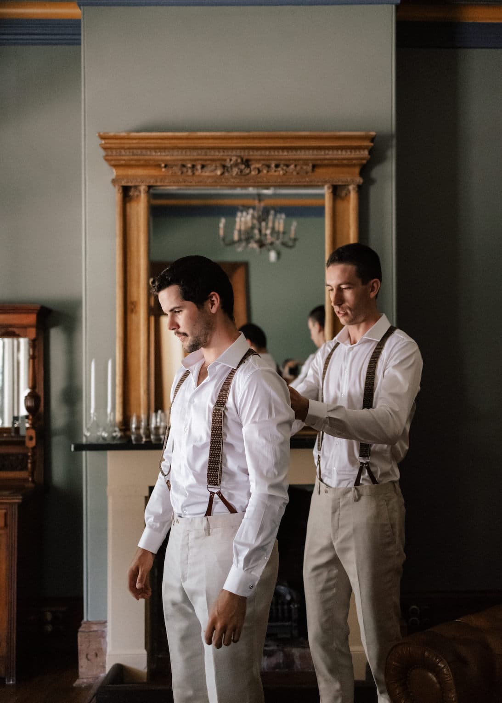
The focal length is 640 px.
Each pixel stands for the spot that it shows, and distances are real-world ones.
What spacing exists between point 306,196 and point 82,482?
1948 millimetres

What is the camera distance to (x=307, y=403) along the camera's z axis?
194 centimetres

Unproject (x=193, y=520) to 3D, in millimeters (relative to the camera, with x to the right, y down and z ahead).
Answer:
(-146, 430, 1624)

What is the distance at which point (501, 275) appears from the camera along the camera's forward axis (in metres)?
3.61

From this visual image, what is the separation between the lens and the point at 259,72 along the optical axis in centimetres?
321

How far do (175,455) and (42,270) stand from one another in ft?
7.46

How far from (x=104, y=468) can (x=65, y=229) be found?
1379 mm

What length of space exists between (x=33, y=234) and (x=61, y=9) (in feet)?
4.06

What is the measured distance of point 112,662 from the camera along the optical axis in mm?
3002

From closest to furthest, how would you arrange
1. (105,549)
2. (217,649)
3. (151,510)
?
(217,649)
(151,510)
(105,549)

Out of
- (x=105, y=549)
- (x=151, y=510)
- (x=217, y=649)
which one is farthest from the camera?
(x=105, y=549)

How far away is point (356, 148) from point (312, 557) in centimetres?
195

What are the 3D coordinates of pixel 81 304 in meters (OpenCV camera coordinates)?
(-0.96, -0.27, 3.60)

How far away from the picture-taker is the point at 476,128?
361cm

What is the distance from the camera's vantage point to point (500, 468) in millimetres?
3586

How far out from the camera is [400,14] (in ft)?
11.7

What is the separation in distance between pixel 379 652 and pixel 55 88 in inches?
129

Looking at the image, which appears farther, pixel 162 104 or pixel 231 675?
pixel 162 104

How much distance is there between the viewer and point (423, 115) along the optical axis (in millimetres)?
3600

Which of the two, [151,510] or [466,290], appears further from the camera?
[466,290]

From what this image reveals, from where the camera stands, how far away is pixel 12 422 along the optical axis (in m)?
3.50

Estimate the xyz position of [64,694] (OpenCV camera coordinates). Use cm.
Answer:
(-85, 158, 294)

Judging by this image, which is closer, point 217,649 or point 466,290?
point 217,649
